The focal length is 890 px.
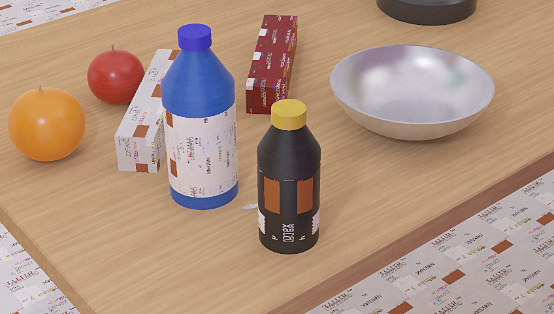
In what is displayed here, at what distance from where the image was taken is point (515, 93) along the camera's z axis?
1.042 m

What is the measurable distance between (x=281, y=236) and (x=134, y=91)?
1.005 feet

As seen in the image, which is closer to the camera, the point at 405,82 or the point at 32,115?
the point at 32,115

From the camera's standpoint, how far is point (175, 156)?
2.741 feet

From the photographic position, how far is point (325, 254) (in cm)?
80.4

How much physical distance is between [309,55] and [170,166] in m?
0.339

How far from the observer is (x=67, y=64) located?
43.77 inches

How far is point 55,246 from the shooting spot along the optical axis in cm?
81.6

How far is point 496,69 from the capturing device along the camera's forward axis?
3.583 ft

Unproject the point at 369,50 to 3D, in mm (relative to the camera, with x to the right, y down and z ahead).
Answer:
(108, -125, 1034)

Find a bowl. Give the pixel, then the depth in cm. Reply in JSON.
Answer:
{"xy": [411, 90], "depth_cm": 103.5}

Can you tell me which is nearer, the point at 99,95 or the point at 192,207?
the point at 192,207

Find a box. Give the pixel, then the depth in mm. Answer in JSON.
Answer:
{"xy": [272, 63], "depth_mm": 1031}

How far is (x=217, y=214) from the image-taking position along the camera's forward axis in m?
0.854

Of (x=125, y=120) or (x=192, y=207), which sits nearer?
(x=192, y=207)

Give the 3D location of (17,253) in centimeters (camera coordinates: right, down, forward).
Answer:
(-57.8, 21.5, 197.9)

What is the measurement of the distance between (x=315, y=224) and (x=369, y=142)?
18.6cm

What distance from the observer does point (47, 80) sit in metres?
1.078

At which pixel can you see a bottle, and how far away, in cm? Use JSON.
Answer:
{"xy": [289, 181], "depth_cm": 75.9}

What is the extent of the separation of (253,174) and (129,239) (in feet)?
0.504
